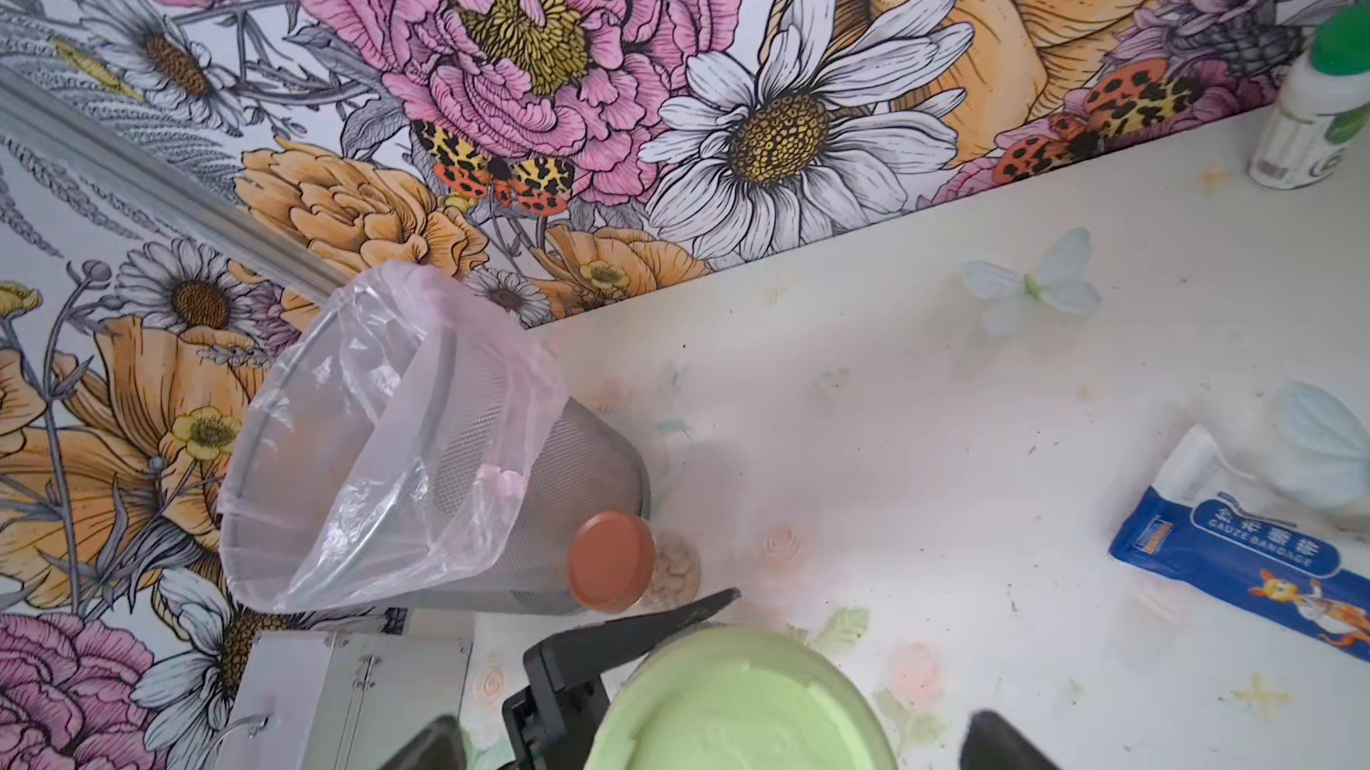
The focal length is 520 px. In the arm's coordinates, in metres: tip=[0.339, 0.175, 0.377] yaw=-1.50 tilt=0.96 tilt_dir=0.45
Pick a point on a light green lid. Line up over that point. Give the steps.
Light green lid: pixel (746, 767)
Where the gripper would land: (797, 720)
Error right in the image: about -0.013 m
Error up in the image: about -0.010 m
Image right, in the arm's axes = (cos(yaw), sin(yaw)) = (cos(-1.50), sin(-1.50)) = (0.071, -0.997)
Image up, in the arm's axes = (-sin(yaw), cos(yaw)) = (0.997, 0.071)
Move = error right * image right + error up * image up = -0.013 * (0.071, -0.997) + (-0.010) * (0.997, 0.071) = (-0.011, 0.012) m
New position = tip + move = (0.339, 0.175) + (-0.011, 0.012) = (0.328, 0.187) m
Distance to move = sqrt((-0.011)^2 + 0.012^2) = 0.016 m
Lined up already (within 0.02 m)? 0.016 < 0.02, so yes
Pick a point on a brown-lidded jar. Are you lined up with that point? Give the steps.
Brown-lidded jar: pixel (609, 561)
Where the gripper would land: (797, 720)
Error right in the image: about -0.239 m
Error up in the image: about 0.092 m
Image right, in the arm's axes = (cos(yaw), sin(yaw)) = (cos(-1.50), sin(-1.50)) = (0.071, -0.997)
Image up, in the arm's axes = (-sin(yaw), cos(yaw)) = (0.997, 0.071)
Move = error right * image right + error up * image up = -0.239 * (0.071, -0.997) + 0.092 * (0.997, 0.071) = (0.075, 0.245) m
New position = tip + move = (0.339, 0.175) + (0.075, 0.245) = (0.414, 0.420) m
Distance to move = sqrt(0.075^2 + 0.245^2) = 0.256 m
Lined up (within 0.02 m)? 0.256 >= 0.02, so no
